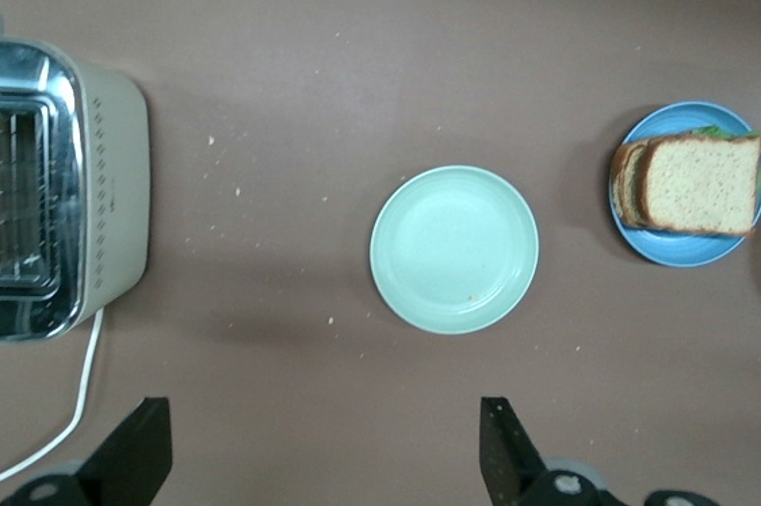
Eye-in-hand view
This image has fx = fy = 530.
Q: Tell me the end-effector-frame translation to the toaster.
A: 26.9 centimetres left, 10.3 centimetres up, 29.1 centimetres forward
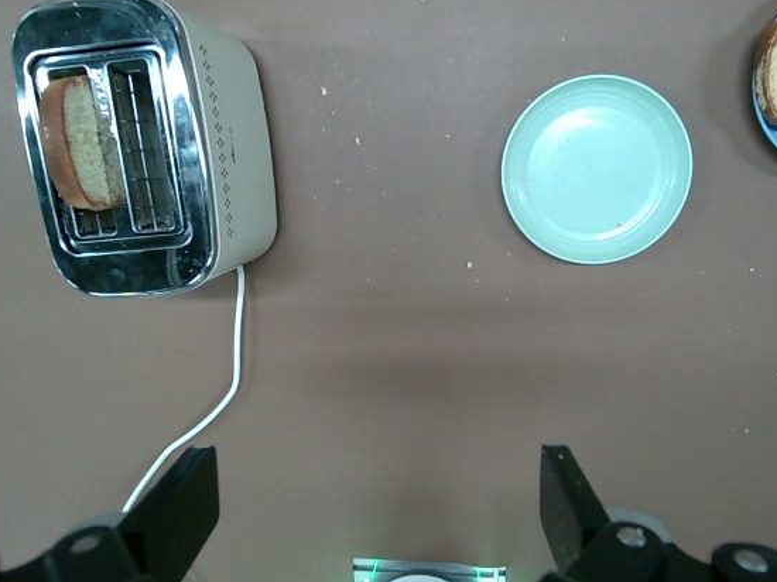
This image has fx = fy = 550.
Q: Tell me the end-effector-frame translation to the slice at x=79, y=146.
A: 24.7 centimetres left, 11.9 centimetres up, 26.1 centimetres forward
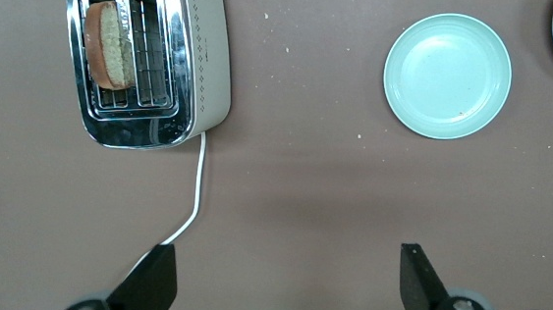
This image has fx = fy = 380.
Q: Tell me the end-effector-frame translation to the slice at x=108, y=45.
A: 22.4 centimetres left, 11.0 centimetres up, 27.6 centimetres forward
